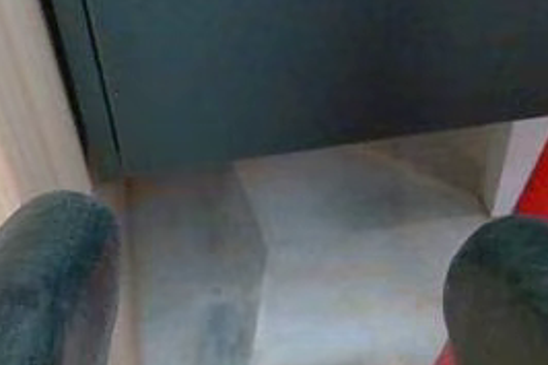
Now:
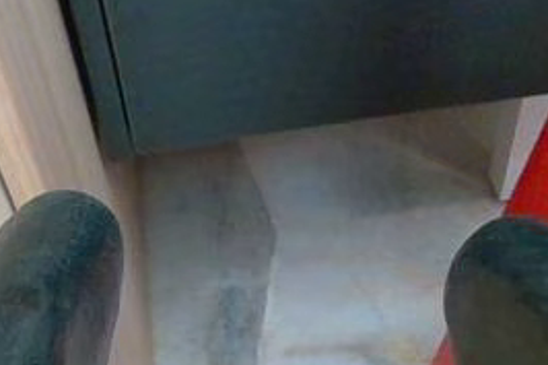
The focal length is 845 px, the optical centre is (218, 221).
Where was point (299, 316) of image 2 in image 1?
[290, 334]
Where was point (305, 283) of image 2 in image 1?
[297, 300]
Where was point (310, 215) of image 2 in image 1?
[301, 231]
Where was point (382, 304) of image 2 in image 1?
[373, 322]
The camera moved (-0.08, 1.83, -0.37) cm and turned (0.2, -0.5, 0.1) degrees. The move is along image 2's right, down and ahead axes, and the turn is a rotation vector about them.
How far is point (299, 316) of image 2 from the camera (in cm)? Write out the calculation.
Same point in image 1: (290, 334)
Lens distortion: small
Without the rotation = (290, 334) rotated by (-0.2, 0.5, -0.1) degrees = (298, 337)
Shift in y = 337 − 316 = 21 px
Pixels from centre = 337 − 221 = 116 px
Depth = (focal length × move down − pixels from centre × move ahead) ÷ shift = (845 × 1.83 − 116 × (-0.37)) ÷ 21 = (1546.35 − (-42.92)) ÷ 21 = 1589.27 ÷ 21 = 75.7 cm
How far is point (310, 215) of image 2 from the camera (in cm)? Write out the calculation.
Same point in image 1: (301, 231)
Lens distortion: small
Without the rotation = (301, 231) rotated by (-0.2, 0.5, -0.1) degrees = (308, 234)
Shift in y = 234 − 215 = 19 px
Pixels from centre = 234 − 221 = 13 px
Depth = (focal length × move down − pixels from centre × move ahead) ÷ shift = (845 × 1.83 − 13 × (-0.37)) ÷ 19 = (1546.35 − (-4.81)) ÷ 19 = 1551.16 ÷ 19 = 81.6 cm
